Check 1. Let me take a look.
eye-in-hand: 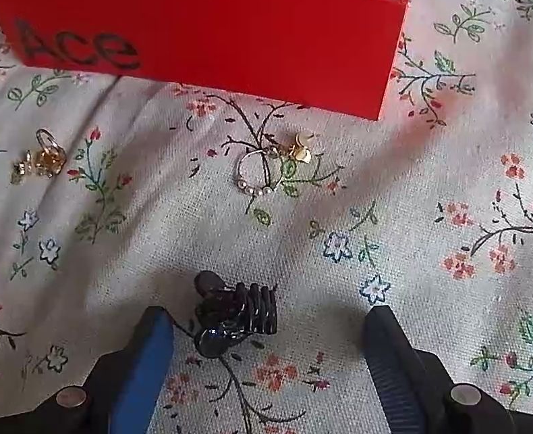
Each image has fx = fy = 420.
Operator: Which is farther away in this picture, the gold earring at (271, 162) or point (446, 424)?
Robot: The farther one is the gold earring at (271, 162).
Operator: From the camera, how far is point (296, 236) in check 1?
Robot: Roughly 13.2 centimetres from the viewpoint.
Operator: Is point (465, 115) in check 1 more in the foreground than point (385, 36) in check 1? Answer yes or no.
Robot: no
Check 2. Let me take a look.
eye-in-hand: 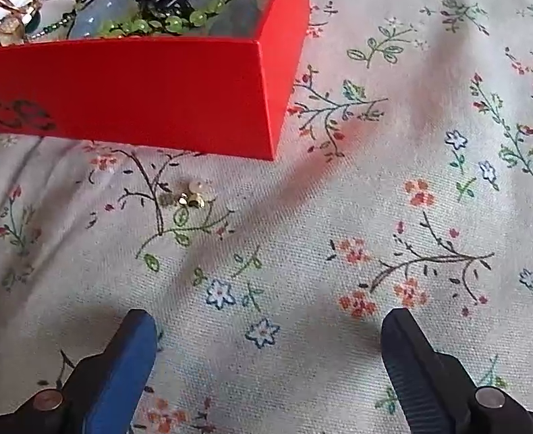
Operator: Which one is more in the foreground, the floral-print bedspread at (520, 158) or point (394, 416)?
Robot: The closer one is point (394, 416).
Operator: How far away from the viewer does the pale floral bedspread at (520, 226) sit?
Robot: Close to 13.7 centimetres.
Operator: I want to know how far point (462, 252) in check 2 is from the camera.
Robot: 13.5 centimetres, roughly.
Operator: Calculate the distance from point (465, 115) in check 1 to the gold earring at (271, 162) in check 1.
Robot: They're about 8.1 centimetres apart.
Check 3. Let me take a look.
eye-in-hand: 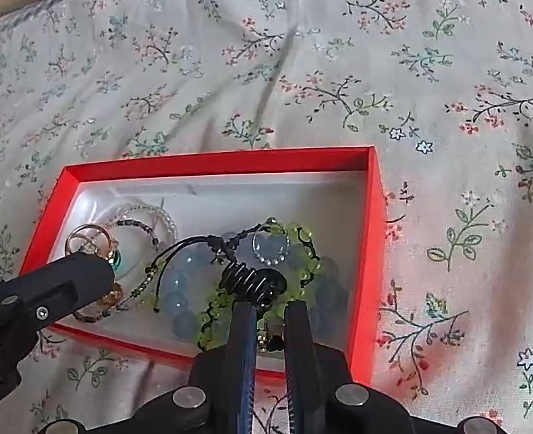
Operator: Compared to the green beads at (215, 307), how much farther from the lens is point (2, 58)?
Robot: 35.5 centimetres more distance.
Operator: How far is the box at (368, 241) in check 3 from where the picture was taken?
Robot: That's 14.2 centimetres.
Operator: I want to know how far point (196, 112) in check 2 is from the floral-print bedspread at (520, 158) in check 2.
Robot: The distance is about 13.3 centimetres.
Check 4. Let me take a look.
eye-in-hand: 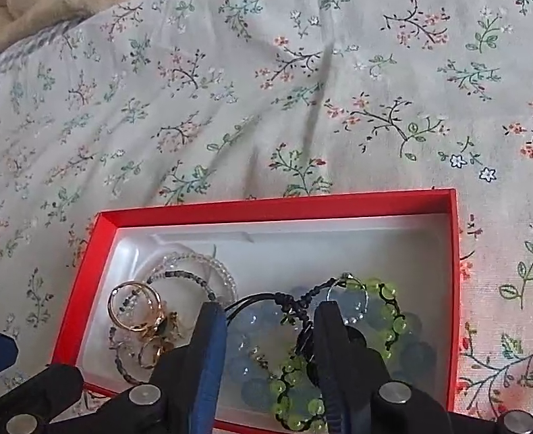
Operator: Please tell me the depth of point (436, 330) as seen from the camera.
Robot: About 13.1 centimetres.
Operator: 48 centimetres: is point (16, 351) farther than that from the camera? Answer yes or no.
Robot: no
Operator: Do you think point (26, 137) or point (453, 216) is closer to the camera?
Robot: That's point (453, 216).
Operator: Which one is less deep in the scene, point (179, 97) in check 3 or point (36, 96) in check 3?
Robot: Pretty sure it's point (179, 97) in check 3.
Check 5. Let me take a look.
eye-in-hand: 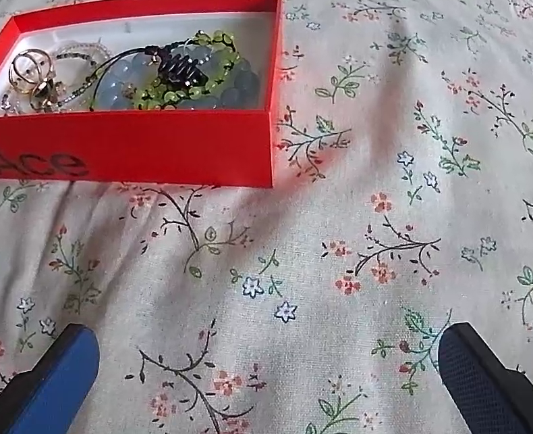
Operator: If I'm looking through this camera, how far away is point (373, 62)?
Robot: That's 25.7 centimetres.
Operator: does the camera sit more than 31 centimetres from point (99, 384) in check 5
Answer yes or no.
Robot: no
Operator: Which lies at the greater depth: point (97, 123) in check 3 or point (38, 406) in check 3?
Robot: I'd go with point (97, 123) in check 3.
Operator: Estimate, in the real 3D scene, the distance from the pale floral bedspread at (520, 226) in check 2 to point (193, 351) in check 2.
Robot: Estimated: 12.5 centimetres.
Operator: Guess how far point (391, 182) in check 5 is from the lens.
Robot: It's about 20.4 centimetres away.
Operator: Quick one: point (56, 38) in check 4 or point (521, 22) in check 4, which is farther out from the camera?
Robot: The more distant is point (56, 38) in check 4.
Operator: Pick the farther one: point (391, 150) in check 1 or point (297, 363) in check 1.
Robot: Point (391, 150) in check 1 is the more distant one.
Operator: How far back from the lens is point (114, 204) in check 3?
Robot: About 22.8 centimetres from the camera.
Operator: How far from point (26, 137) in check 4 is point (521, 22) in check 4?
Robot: 54.3 centimetres
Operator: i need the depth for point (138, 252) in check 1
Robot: 12.8 centimetres, roughly.
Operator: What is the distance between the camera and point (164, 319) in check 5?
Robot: 17.5 centimetres, roughly.
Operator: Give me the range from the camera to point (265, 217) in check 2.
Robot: Looks like 14.2 centimetres.
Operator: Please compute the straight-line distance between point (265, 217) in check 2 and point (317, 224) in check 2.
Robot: Around 1.8 centimetres.
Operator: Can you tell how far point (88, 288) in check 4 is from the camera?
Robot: It's about 20.4 centimetres away.
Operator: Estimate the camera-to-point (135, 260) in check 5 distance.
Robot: It's 18.8 centimetres away.
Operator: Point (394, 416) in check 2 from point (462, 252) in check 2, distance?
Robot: Approximately 6.1 centimetres.
